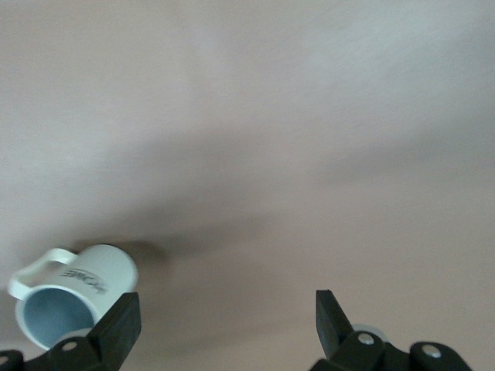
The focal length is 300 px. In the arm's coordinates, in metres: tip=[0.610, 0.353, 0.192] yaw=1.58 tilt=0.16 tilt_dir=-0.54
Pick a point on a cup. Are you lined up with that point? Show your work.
Cup: at (66, 297)
Going straight down, the gripper lands at: (252, 194)
Gap right in the image ~ -0.184 m
Gap up in the image ~ -0.085 m
Image right, in the arm's axes = (cos(yaw), sin(yaw)) = (cos(1.58), sin(1.58)) = (-0.009, 1.000)
Image up, in the arm's axes = (-sin(yaw), cos(yaw)) = (-1.000, -0.009)
Move = gap right * image right + gap up * image up = -0.184 * (-0.009, 1.000) + (-0.085) * (-1.000, -0.009) = (0.087, -0.183) m
New position = tip + move = (0.610, 0.353) + (0.087, -0.183) = (0.697, 0.170) m
Length of the move = sqrt(0.087**2 + (-0.183)**2) = 0.203 m
Lined up (within 0.02 m)? 0.203 >= 0.02, so no
